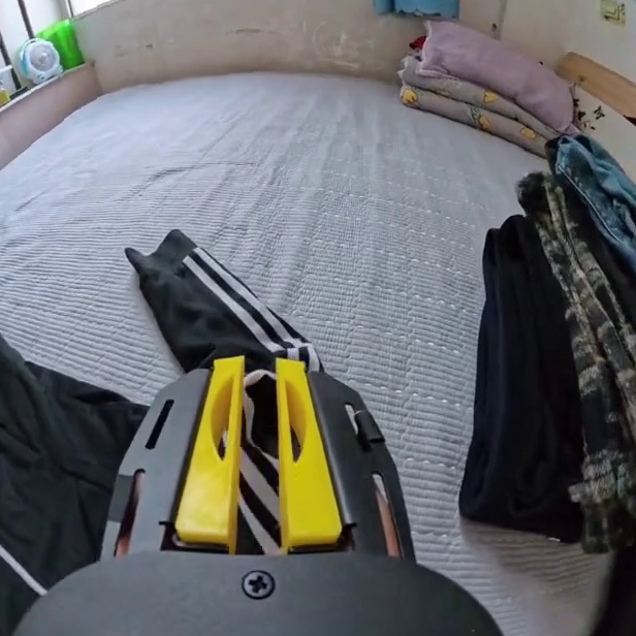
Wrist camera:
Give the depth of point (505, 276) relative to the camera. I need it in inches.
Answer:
11.4
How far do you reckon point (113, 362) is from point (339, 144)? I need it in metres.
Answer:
0.617
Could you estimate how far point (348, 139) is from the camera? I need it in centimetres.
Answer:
61.6
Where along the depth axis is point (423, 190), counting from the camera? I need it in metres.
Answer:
0.512
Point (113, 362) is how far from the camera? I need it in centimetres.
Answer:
26.8
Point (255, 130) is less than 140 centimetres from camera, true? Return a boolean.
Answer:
True
